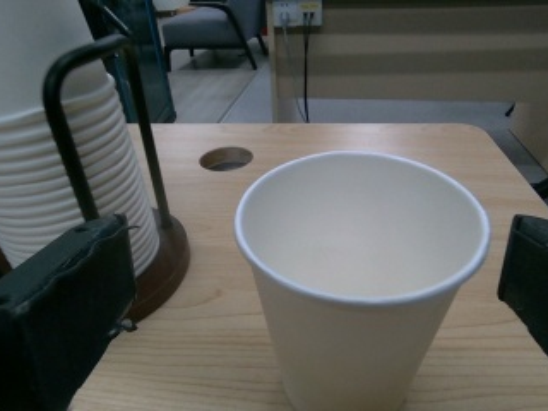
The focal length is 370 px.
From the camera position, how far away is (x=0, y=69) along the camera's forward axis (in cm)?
13.5

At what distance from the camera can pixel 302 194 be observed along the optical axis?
0.471 ft

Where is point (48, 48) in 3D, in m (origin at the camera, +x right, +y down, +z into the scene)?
(-0.084, -0.059, 0.141)

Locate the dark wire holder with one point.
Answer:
(71, 154)

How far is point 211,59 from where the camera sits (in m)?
3.517

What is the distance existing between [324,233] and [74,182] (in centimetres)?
10.4

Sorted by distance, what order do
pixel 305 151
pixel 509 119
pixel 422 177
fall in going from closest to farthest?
pixel 422 177 → pixel 305 151 → pixel 509 119

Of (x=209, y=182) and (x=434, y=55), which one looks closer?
(x=209, y=182)

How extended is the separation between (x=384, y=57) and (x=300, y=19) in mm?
330

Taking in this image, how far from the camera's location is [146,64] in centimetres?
173.3

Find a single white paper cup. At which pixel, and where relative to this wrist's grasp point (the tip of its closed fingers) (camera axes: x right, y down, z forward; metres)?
(362, 274), offset (0.027, 0.024, 0.050)

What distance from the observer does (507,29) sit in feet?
3.983

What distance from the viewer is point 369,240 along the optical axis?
155 millimetres

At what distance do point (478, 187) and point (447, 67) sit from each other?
1.233 meters

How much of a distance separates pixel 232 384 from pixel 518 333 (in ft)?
0.449

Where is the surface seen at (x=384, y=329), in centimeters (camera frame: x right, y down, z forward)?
(2.8, 3.1, 9.2)

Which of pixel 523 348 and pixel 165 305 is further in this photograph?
pixel 165 305

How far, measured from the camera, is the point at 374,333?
93 mm

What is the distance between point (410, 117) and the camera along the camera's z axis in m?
2.094
